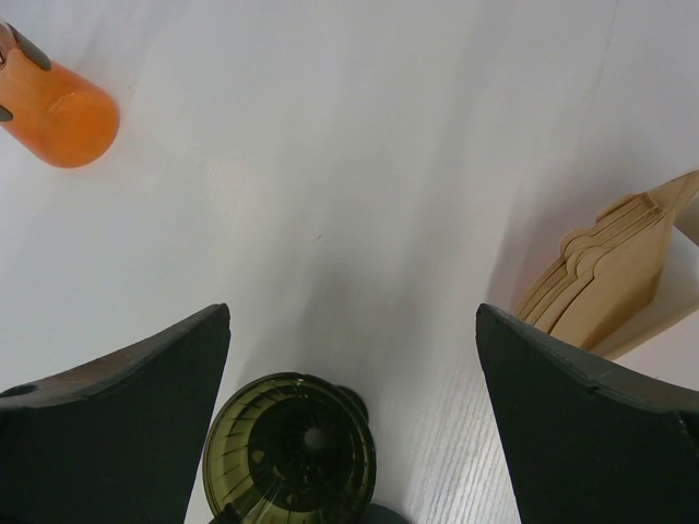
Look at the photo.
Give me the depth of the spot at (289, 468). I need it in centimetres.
about 30.7 centimetres

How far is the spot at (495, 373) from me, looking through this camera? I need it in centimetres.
about 12.9 centimetres

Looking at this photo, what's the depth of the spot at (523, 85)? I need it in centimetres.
about 37.0 centimetres

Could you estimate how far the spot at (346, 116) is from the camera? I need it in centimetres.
about 38.5 centimetres

